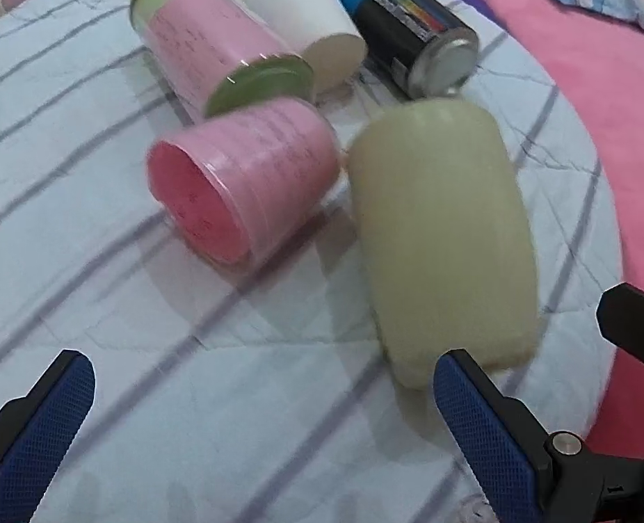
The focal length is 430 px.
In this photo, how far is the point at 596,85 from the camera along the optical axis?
61.5 centimetres

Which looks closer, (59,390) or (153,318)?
(59,390)

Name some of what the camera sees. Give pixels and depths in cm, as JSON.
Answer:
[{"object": "white paper cup", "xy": [299, 5], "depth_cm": 22.4}, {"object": "dark can", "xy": [410, 26], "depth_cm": 23.3}, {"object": "pale green cup", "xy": [445, 234], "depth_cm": 15.0}, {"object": "round striped table", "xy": [62, 332], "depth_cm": 16.6}, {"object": "pink cup", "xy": [250, 186], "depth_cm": 15.9}]

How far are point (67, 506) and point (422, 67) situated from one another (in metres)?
0.294

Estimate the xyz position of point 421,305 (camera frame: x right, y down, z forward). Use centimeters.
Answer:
(3.6, 1.6, 15.0)

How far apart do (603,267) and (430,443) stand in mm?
162

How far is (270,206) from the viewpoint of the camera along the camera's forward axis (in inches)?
6.58

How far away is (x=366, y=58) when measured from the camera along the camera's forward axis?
289mm

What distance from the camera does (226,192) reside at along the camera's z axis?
15.3 cm

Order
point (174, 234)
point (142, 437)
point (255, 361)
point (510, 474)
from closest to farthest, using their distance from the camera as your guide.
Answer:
point (510, 474), point (142, 437), point (255, 361), point (174, 234)

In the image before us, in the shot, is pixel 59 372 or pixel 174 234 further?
pixel 174 234

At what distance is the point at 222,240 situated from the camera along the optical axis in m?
0.175

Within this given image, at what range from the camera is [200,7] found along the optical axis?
19.8cm

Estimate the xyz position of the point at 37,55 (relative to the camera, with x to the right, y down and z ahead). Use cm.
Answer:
(-21.6, -15.9, 25.0)

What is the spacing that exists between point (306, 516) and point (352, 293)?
0.102 meters

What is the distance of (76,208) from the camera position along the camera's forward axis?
0.645 feet

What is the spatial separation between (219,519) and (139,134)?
206 mm

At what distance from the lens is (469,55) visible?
0.807 ft
